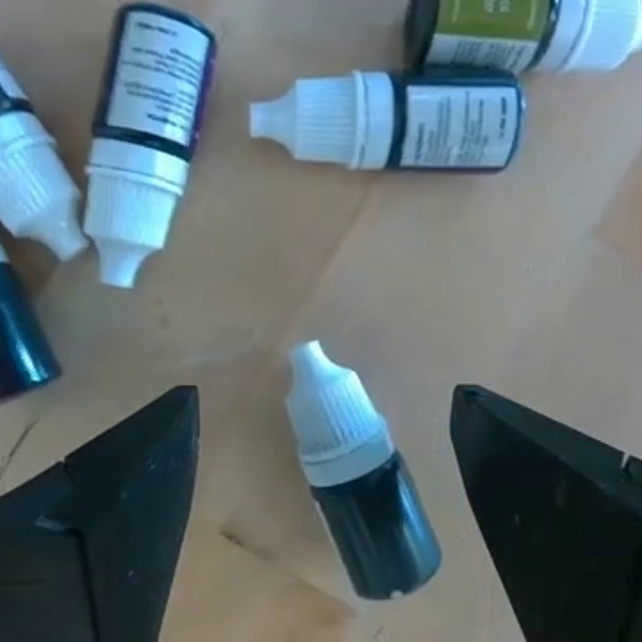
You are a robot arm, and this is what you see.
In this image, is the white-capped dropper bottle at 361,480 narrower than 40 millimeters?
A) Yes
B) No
A)
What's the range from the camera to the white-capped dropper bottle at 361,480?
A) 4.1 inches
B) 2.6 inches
A)
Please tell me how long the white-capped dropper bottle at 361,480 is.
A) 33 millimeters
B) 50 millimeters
B)
